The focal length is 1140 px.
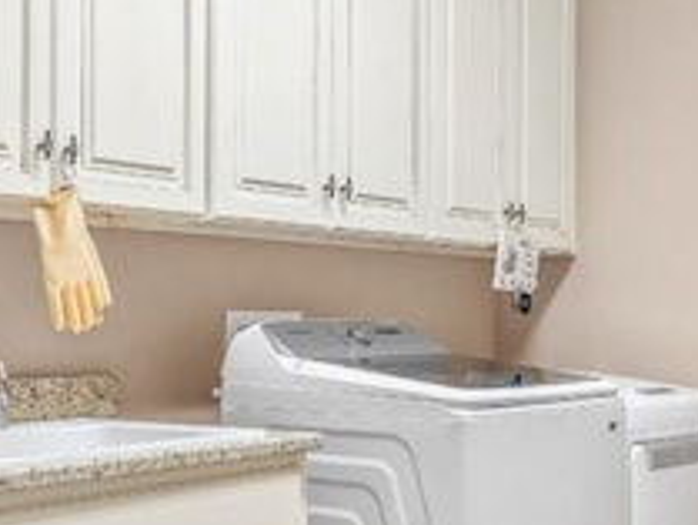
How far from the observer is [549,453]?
238cm

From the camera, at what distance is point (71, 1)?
7.07 feet

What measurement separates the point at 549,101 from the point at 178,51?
1.47 meters

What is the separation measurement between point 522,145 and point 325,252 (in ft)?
2.23

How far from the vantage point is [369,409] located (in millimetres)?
2318

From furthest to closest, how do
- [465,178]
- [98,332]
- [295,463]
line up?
[465,178] → [98,332] → [295,463]

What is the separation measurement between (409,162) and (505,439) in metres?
0.92

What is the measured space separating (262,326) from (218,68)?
0.58m

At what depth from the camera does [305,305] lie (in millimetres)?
3107

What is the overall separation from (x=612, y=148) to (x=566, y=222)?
0.88 feet

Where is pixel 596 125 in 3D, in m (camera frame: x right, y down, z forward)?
(0.77, -0.42, 3.62)

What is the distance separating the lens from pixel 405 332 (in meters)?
3.05

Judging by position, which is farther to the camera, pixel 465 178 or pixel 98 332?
pixel 465 178

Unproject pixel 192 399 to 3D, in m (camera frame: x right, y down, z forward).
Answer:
(-0.38, 0.34, 2.78)

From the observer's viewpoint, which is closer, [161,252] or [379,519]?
[379,519]

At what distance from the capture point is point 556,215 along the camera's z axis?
138 inches

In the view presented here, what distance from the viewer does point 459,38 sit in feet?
10.2

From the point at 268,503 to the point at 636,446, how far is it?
109 cm

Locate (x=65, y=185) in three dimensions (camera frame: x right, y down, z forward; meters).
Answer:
(-0.53, -0.14, 2.13)

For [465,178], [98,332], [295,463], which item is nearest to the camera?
[295,463]

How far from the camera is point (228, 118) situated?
245 cm

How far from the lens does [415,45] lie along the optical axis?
2969 millimetres

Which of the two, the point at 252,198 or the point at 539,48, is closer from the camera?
the point at 252,198
